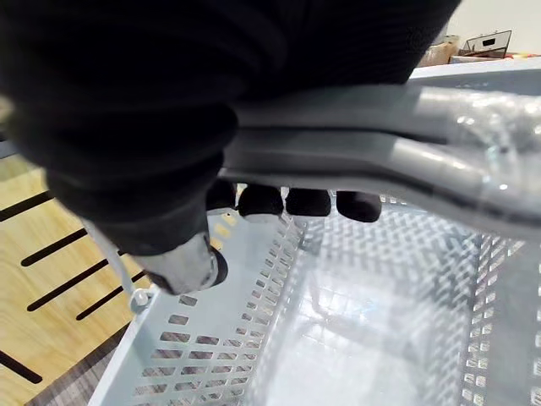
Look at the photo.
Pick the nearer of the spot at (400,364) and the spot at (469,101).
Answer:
the spot at (469,101)
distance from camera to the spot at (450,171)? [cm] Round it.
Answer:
about 6 centimetres
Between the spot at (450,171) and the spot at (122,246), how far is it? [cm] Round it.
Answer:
about 9 centimetres
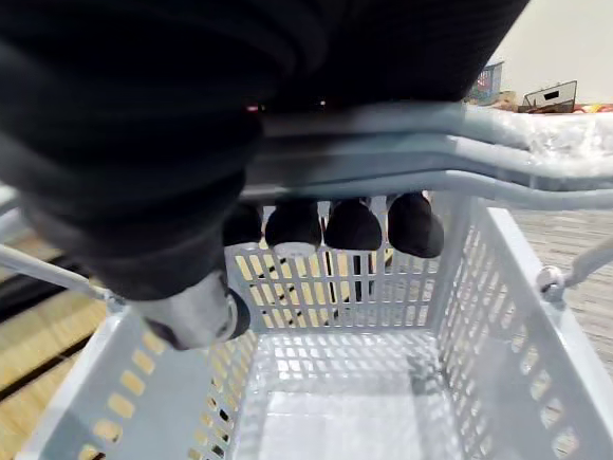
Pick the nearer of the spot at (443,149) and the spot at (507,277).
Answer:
the spot at (443,149)
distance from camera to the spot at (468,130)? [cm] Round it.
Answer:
about 7 centimetres
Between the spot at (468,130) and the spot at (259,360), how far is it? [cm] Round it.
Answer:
about 34 centimetres
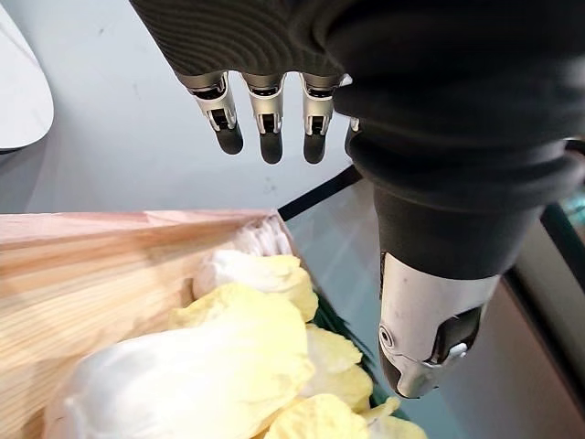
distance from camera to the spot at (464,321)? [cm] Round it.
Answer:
about 8 centimetres
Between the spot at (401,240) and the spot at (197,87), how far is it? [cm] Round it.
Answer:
about 10 centimetres
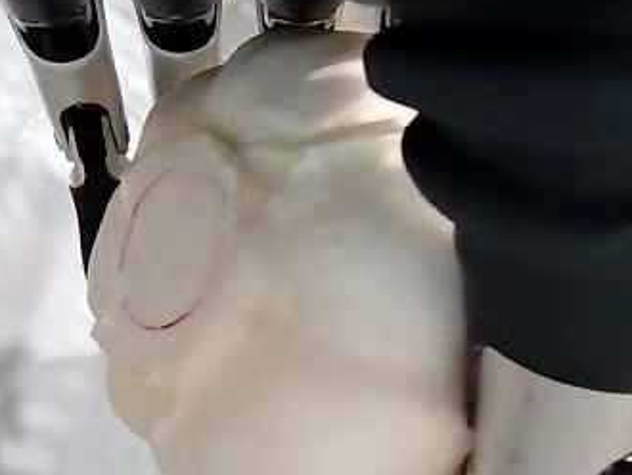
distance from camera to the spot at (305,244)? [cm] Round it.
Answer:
about 8 centimetres
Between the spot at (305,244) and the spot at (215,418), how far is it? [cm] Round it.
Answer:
about 3 centimetres
